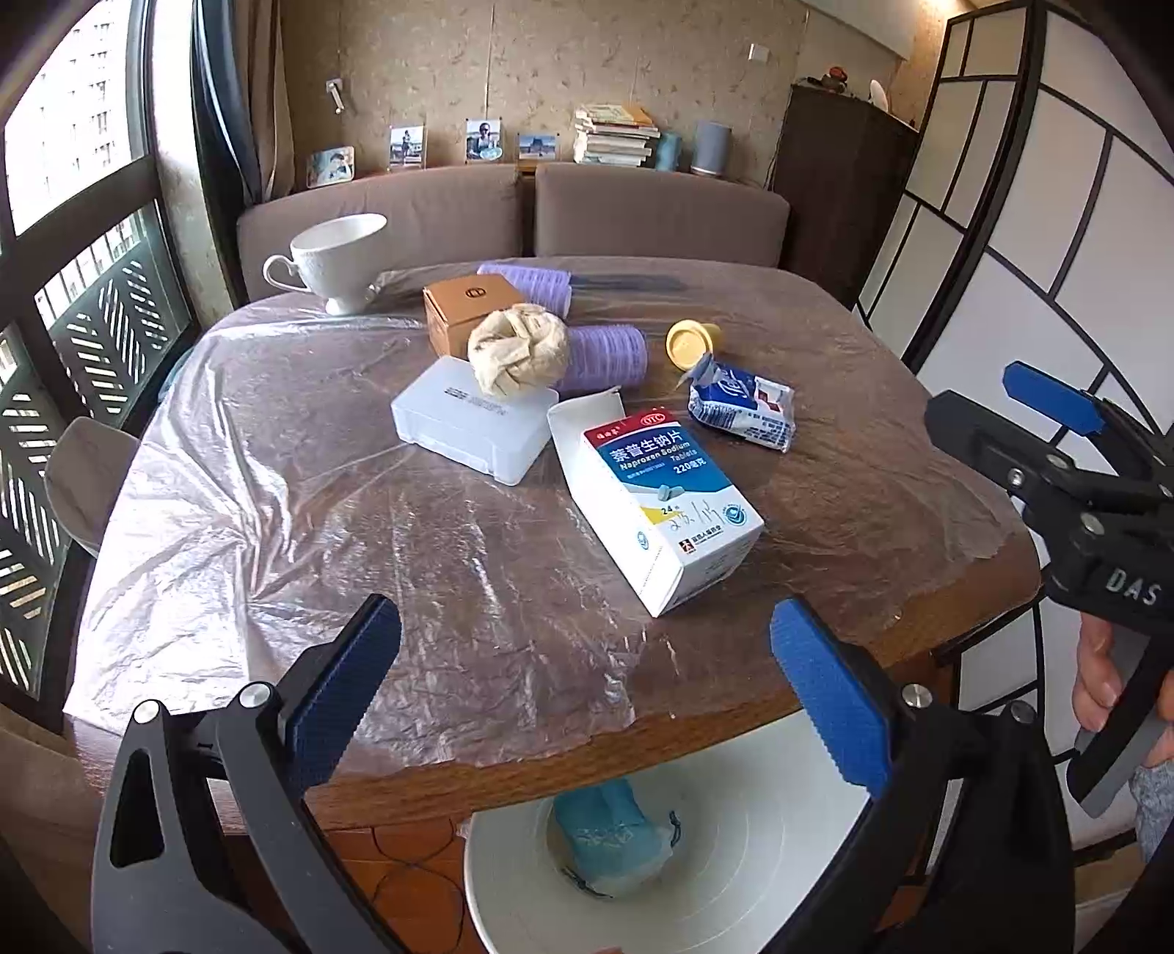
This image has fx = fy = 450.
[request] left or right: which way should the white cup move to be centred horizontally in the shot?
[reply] right
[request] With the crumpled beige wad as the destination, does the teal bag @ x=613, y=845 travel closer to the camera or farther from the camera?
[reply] closer
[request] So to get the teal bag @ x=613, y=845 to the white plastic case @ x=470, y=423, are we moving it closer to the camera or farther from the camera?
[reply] closer
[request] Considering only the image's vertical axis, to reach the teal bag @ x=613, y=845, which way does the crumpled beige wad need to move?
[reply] down
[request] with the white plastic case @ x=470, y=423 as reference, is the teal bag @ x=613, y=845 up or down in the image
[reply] down
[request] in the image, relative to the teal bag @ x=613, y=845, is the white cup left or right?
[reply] left
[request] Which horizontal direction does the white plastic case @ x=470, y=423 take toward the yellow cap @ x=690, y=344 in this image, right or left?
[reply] right
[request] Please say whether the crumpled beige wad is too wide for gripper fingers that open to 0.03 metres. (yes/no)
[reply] Yes.
